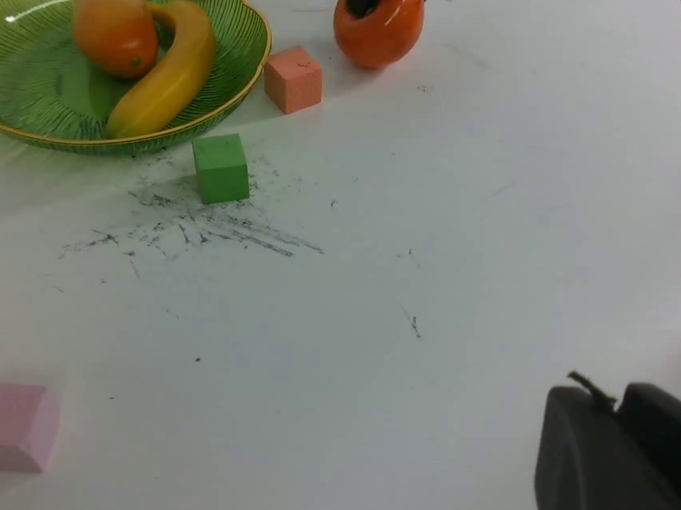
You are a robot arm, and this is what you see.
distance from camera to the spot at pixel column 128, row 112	518 millimetres
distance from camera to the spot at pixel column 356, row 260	506 millimetres
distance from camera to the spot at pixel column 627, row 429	102 millimetres
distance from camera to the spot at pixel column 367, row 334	466 millimetres
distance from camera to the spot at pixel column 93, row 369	428 millimetres
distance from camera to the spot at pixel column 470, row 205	537 millimetres
